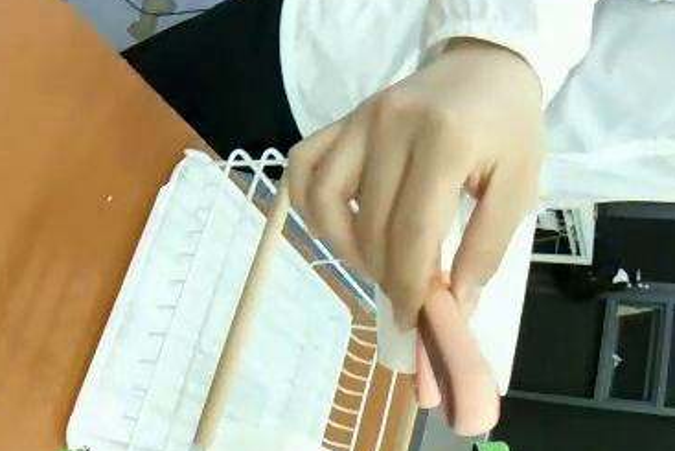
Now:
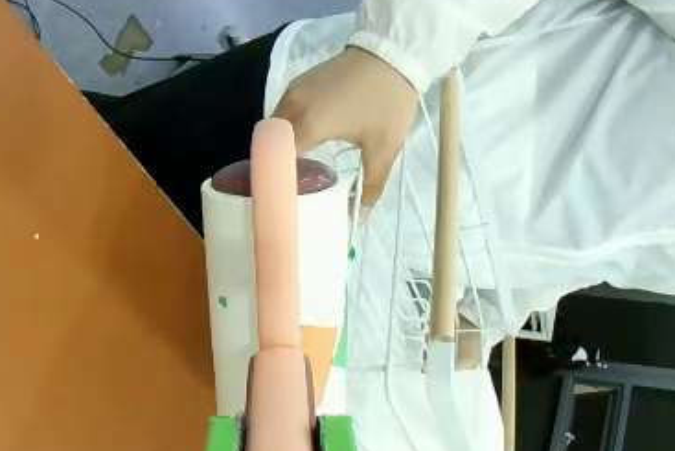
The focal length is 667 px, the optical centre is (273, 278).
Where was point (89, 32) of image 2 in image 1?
[117, 0]
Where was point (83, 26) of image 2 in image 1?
out of view
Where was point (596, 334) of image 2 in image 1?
[635, 255]
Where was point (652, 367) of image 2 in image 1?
out of view
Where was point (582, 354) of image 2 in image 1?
[622, 276]
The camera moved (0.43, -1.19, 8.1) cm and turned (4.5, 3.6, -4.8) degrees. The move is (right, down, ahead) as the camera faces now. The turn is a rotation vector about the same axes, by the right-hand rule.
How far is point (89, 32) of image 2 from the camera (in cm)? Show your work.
Match in image 1: (117, 0)
Lens distortion: too large to triangulate
Depth ≈ 155.4 cm
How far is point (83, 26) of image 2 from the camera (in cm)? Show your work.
Match in image 1: out of view, so can't triangulate
Depth ≈ 153.2 cm
